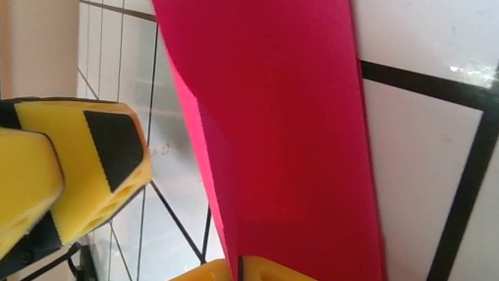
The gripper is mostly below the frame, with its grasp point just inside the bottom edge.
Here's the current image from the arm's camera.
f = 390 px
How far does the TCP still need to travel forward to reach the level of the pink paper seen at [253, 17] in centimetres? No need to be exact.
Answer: 6 centimetres
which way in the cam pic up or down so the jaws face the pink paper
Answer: Up
